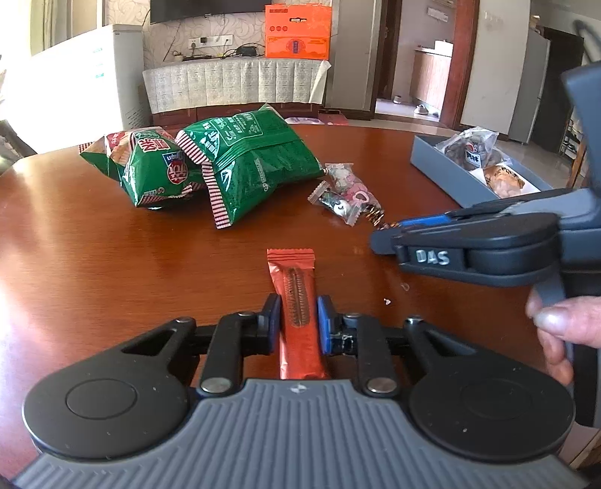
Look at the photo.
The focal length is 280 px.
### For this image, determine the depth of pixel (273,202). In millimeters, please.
264 mm.

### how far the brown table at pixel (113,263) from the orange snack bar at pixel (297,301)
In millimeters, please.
156 mm.

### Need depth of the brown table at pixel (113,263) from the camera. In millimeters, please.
189 mm.

